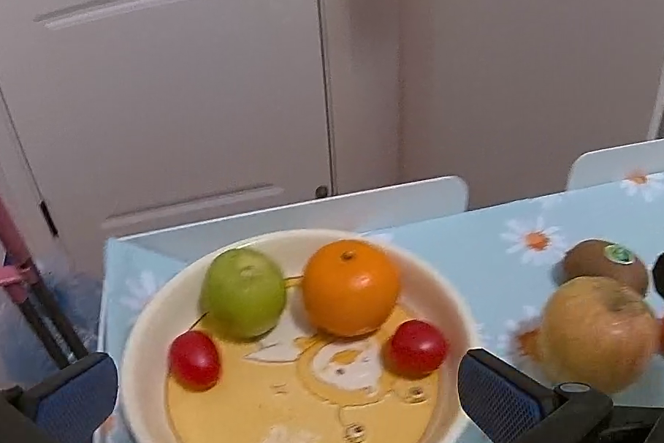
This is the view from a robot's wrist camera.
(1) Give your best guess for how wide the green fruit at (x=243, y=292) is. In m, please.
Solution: roughly 0.050 m
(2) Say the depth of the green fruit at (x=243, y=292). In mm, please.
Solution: Its depth is about 318 mm.
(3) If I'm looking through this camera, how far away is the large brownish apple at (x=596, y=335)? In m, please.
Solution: It's roughly 0.252 m from the lens.
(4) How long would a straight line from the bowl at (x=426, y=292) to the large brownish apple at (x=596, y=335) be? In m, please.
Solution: About 0.113 m, straight-line.
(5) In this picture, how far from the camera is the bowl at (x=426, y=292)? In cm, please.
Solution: 33.4 cm, roughly.
